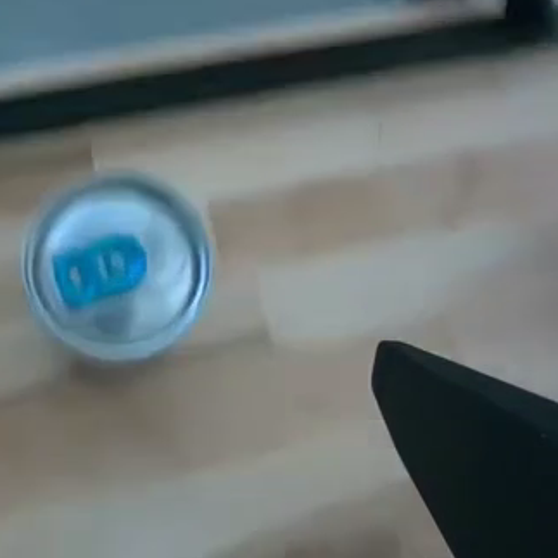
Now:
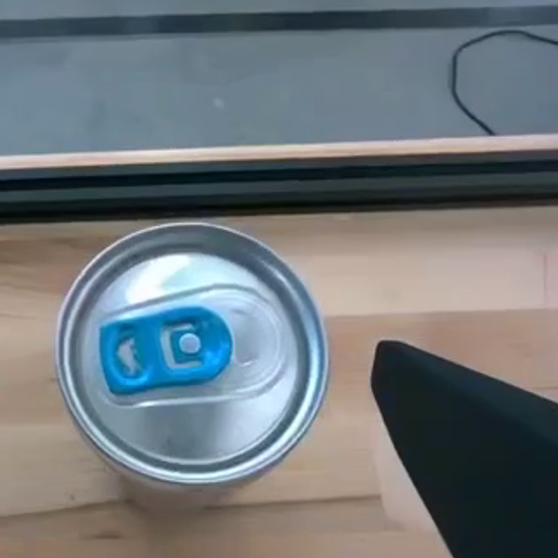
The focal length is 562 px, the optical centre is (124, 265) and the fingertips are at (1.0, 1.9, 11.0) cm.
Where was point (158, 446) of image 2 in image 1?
[105, 336]
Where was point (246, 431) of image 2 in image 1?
[163, 313]
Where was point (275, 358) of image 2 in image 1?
[177, 261]
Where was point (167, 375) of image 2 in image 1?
[106, 288]
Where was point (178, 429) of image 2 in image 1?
[118, 321]
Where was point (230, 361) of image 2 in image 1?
[147, 269]
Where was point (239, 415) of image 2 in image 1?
[158, 301]
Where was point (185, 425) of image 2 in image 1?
[122, 317]
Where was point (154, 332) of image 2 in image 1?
[92, 261]
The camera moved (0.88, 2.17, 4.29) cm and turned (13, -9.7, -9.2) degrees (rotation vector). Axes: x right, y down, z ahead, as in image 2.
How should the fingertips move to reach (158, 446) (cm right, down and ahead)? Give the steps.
Same point in image 1: (105, 336)
Lens distortion: small
Without the rotation = (105, 336) rotated by (-13, 9.7, 9.2) degrees = (180, 476)
Disparity in y = 476 - 446 = 30 px
Pixels from centre = 476 - 265 = 211 px
Depth = (focal length * move down - pixels from centre * move ahead) / disparity = (562 * 2.17 - 211 * 4.29) / 30 = (1219.54 - 905.19) / 30 = 314.35 / 30 = 10.5 cm
Right of the camera = (x - centre x) * depth / focal length = (158 - 124) * 10.5 / 562 = 0.6 cm
Down from the camera = (y - centre y) * depth / focal length = (446 - 265) * 10.5 / 562 = 3.4 cm
From the fingertips = (right, down, depth) - fingertips = (0.6, 3.4, 10.5) - (1.0, 1.9, 11.0) = (-0.4, 1.5, -0.5) cm
Between the fingers? maybe
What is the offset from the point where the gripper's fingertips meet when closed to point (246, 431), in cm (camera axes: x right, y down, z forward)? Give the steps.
Same point in image 1: (163, 313)
Lens distortion: small
Without the rotation = (163, 313) rotated by (-13, 9.7, 9.2) degrees = (245, 463)
Disparity in y = 463 - 431 = 32 px
Pixels from centre = 463 - 265 = 198 px
Depth = (focal length * move down - pixels from centre * move ahead) / disparity = (562 * 2.17 - 198 * 4.29) / 32 = (1219.54 - 849.42) / 32 = 370.12 / 32 = 11.6 cm
Right of the camera = (x - centre x) * depth / focal length = (246 - 124) * 11.6 / 562 = 2.5 cm
Down from the camera = (y - centre y) * depth / focal length = (431 - 265) * 11.6 / 562 = 3.4 cm
From the fingertips = (right, down, depth) - fingertips = (2.5, 3.4, 11.6) - (1.0, 1.9, 11.0) = (1.5, 1.5, 0.6) cm
Between the fingers? maybe
